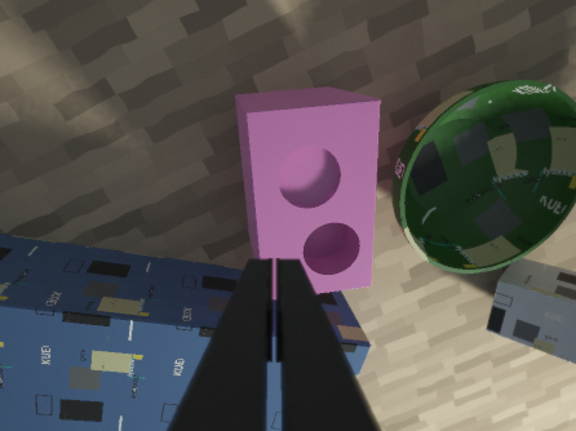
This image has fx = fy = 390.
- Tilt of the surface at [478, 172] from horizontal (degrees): 0
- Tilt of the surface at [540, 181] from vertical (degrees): 27
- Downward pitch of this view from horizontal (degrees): 67
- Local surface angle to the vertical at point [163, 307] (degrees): 0
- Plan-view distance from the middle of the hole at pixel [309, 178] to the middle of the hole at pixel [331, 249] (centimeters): 3
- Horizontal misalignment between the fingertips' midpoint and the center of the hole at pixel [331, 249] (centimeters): 4
